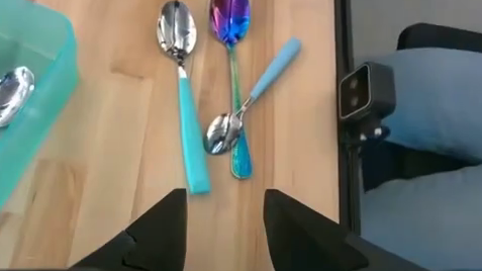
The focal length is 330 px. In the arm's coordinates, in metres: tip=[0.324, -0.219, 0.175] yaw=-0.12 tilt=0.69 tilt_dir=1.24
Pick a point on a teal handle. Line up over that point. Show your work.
Teal handle: pixel (197, 173)
Where the gripper would land: (175, 235)
Offset right in the picture ≈ 0.018 m
Offset up in the picture ≈ 0.052 m
Picture right, in the arm's axes = (cos(yaw), sin(yaw)) = (cos(-0.12), sin(-0.12)) = (0.993, -0.120)
Picture up, in the arm's axes = (-sin(yaw), cos(yaw)) = (0.120, 0.993)
Move = offset right × picture right + offset up × picture up = 0.018 × (0.993, -0.120) + 0.052 × (0.120, 0.993) = (0.024, 0.049) m
Goal = tip + move = (0.324, -0.219) + (0.024, 0.049) = (0.348, -0.170) m
Distance to move = √(0.024² + 0.049²) = 0.055 m
Lined up to begin with (within 0.02 m)? 0.055 ≥ 0.02, so no
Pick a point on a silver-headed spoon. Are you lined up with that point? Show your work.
Silver-headed spoon: pixel (226, 126)
Where the gripper would land: (175, 235)
Offset right in the picture ≈ 0.046 m
Offset up in the picture ≈ 0.097 m
Picture right, in the arm's axes = (cos(yaw), sin(yaw)) = (cos(-0.12), sin(-0.12)) = (0.993, -0.120)
Picture up, in the arm's axes = (-sin(yaw), cos(yaw)) = (0.120, 0.993)
Move = offset right × picture right + offset up × picture up = 0.046 × (0.993, -0.120) + 0.097 × (0.120, 0.993) = (0.057, 0.091) m
Goal = tip + move = (0.324, -0.219) + (0.057, 0.091) = (0.381, -0.128) m
Distance to move = √(0.057² + 0.091²) = 0.107 m
Lined up (within 0.02 m)? 0.107 ≥ 0.02, so no
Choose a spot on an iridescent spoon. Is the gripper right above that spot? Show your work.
Iridescent spoon: pixel (228, 2)
Where the gripper would land: (175, 235)
Offset right in the picture ≈ 0.047 m
Offset up in the picture ≈ 0.222 m
Picture right, in the arm's axes = (cos(yaw), sin(yaw)) = (cos(-0.12), sin(-0.12)) = (0.993, -0.120)
Picture up, in the arm's axes = (-sin(yaw), cos(yaw)) = (0.120, 0.993)
Move = offset right × picture right + offset up × picture up = 0.047 × (0.993, -0.120) + 0.222 × (0.120, 0.993) = (0.073, 0.215) m
Goal = tip + move = (0.324, -0.219) + (0.073, 0.215) = (0.397, -0.004) m
Distance to move = √(0.073² + 0.215²) = 0.227 m
Lined up (within 0.02 m)? 0.227 ≥ 0.02, so no
